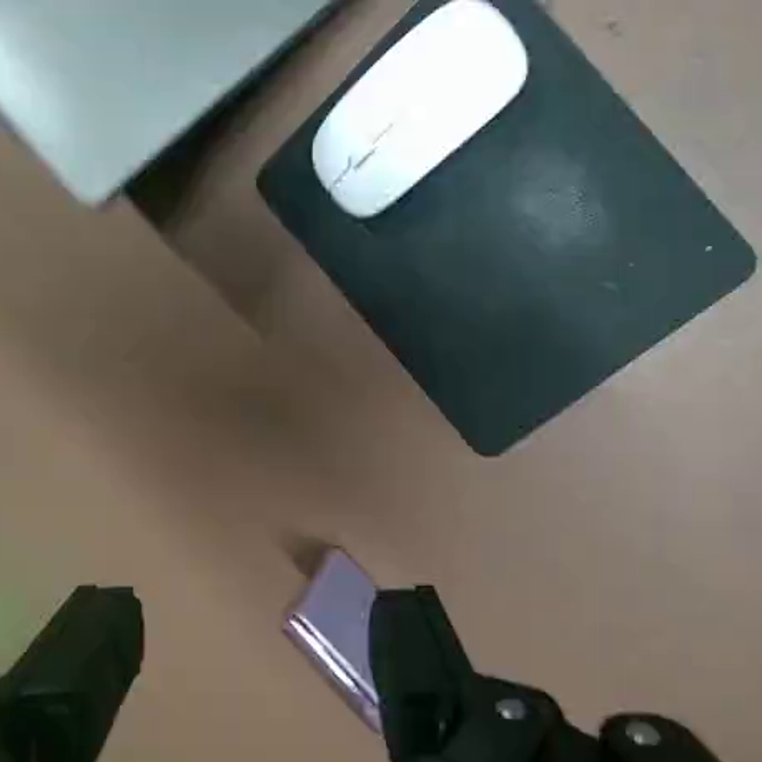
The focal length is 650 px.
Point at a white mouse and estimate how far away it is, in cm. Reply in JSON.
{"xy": [453, 74], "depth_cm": 30.1}
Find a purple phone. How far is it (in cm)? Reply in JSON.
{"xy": [328, 623], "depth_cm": 32.9}
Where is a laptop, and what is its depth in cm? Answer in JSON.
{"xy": [98, 82], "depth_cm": 29.7}
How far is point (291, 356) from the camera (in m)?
0.383
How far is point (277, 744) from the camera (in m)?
0.449
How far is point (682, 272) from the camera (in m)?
0.312
